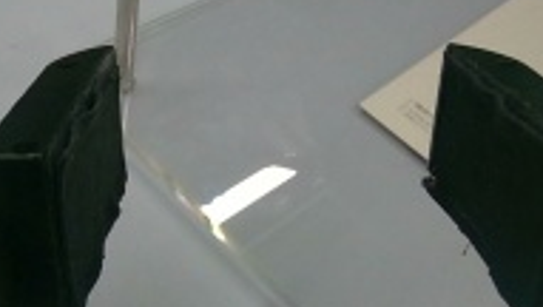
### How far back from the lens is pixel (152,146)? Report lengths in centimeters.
18.1 cm.

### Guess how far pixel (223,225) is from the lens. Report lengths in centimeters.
16.9 cm.

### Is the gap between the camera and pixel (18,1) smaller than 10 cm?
No.

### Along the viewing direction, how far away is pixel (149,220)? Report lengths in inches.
6.5 in.

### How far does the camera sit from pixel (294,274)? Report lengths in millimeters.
165 mm.

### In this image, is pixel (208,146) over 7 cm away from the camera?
Yes.

